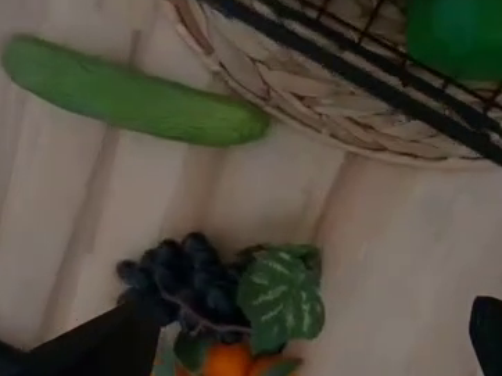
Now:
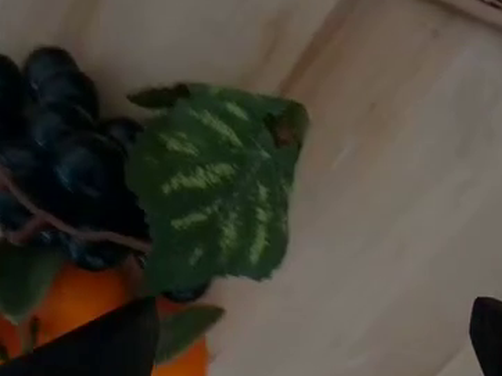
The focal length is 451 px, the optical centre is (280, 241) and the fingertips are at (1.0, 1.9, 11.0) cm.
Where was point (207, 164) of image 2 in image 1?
[273, 287]
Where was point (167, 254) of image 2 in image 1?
[261, 333]
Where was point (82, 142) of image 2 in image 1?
[215, 285]
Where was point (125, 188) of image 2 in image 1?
[236, 305]
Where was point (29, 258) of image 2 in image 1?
[198, 342]
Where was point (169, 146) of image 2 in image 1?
[255, 281]
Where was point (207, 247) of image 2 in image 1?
[279, 327]
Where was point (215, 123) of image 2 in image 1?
[275, 264]
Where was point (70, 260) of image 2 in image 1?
[217, 340]
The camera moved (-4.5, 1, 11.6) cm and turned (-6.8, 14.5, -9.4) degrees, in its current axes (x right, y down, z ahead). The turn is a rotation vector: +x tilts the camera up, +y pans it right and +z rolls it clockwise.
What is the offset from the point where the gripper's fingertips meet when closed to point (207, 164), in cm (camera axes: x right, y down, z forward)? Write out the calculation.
Match in image 1: (273, 287)
Lens distortion: small
With the camera's turn undone = (273, 287) rotated by (6.8, -14.5, 9.4) degrees = (153, 223)
Disparity in y = 223 − 164 = 59 px
Pixels from centre = 223 − 241 = -18 px
Depth = (focal length × move down − pixels from centre × move ahead) / disparity = (451 × 1 − (-18) × 11.6) / 59 = (451 − (-208.8)) / 59 = 659.8 / 59 = 11.2 cm
Right of the camera = (x − centre x) × depth / focal length = (207 − 280) × 11.2 / 451 = -1.8 cm
Down from the camera = (y − centre y) × depth / focal length = (164 − 241) × 11.2 / 451 = -1.9 cm
Offset = (right, down, depth) − fingertips = (-1.8, -1.9, 11.2) − (1.0, 1.9, 11.0) = (-2.8, -3.8, 0.2) cm
Is that point where the fingertips would close? no
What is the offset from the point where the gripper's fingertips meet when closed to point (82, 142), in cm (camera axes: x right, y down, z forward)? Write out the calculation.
Match in image 1: (215, 285)
Lens distortion: small
With the camera's turn undone = (215, 285) rotated by (6.8, -14.5, 9.4) degrees = (90, 211)
Disparity in y = 211 − 142 = 69 px
Pixels from centre = 211 − 241 = -30 px
Depth = (focal length × move down − pixels from centre × move ahead) / disparity = (451 × 1 − (-30) × 11.6) / 69 = (451 − (-348)) / 69 = 799 / 69 = 11.6 cm
Right of the camera = (x − centre x) × depth / focal length = (82 − 280) × 11.6 / 451 = -5.1 cm
Down from the camera = (y − centre y) × depth / focal length = (142 − 241) × 11.6 / 451 = -2.5 cm
Offset = (right, down, depth) − fingertips = (-5.1, -2.5, 11.6) − (1.0, 1.9, 11.0) = (-6.1, -4.4, 0.6) cm
Is that point where the fingertips would close? no
